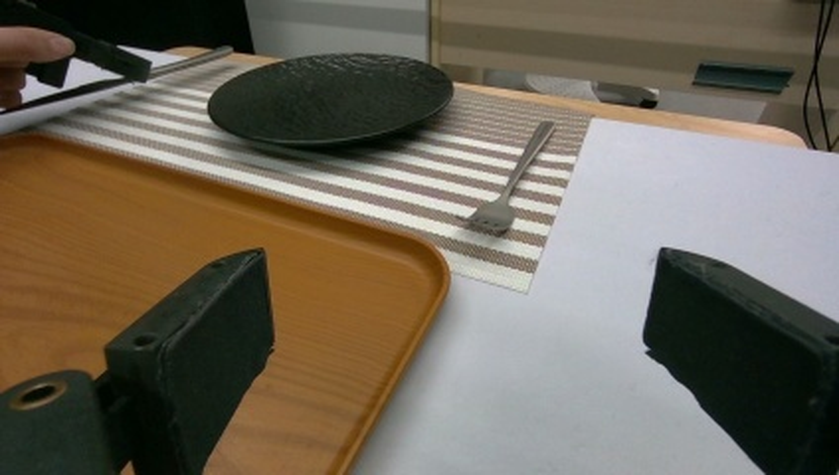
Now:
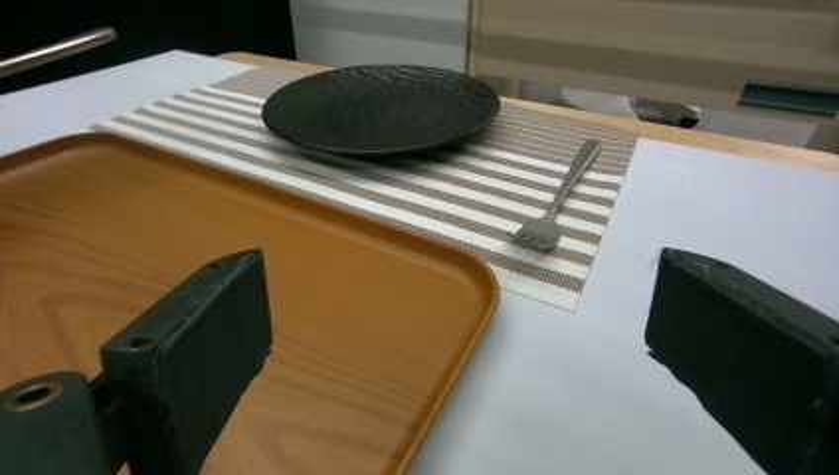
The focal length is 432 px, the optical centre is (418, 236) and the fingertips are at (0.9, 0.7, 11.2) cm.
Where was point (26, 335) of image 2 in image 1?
out of view
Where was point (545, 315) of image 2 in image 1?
[497, 298]
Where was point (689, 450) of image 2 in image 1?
[640, 422]
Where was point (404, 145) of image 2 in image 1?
[356, 134]
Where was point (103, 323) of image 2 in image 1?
[30, 336]
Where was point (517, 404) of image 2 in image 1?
[468, 389]
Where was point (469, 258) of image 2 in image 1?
[422, 245]
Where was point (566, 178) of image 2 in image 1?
[520, 160]
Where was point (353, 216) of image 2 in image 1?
[303, 209]
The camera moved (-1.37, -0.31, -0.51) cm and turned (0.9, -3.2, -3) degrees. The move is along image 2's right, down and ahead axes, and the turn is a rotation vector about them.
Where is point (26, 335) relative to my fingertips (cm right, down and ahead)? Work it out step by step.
In image 1: out of view, so can't triangulate
Estimated depth ≈ 19.6 cm
Right of the camera ≈ -18.0 cm
Down from the camera ≈ 4.5 cm
From the fingertips = (right, down, depth) - fingertips = (-18.0, 4.5, 19.6) - (0.9, 0.7, 11.2) = (-18.9, 3.8, 8.4) cm
Between the fingers? no
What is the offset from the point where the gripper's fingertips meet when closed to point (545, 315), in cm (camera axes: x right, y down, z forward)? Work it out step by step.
In image 1: (497, 298)
Lens distortion: small
With the camera's turn undone = (497, 298) rotated by (-0.9, 3.2, 3) degrees = (519, 310)
Parallax in x = 519 - 545 = -26 px
Pixels from centre = 519 - 418 = 101 px
Depth = (focal length · move right - pixels from centre · move ahead) / parallax = (432 · (-1.37) - 101 · (-0.51)) / (-26) = (-591.84 - (-51.51)) / (-26) = -540.33 / (-26) = 20.8 cm
Right of the camera = (x - centre x) · depth / focal length = (545 - 418) · 20.8 / 432 = 6.1 cm
Down from the camera = (y - centre y) · depth / focal length = (315 - 236) · 20.8 / 432 = 3.8 cm
From the fingertips = (right, down, depth) - fingertips = (6.1, 3.8, 20.8) - (0.9, 0.7, 11.2) = (5.2, 3.1, 9.6) cm
Between the fingers? no
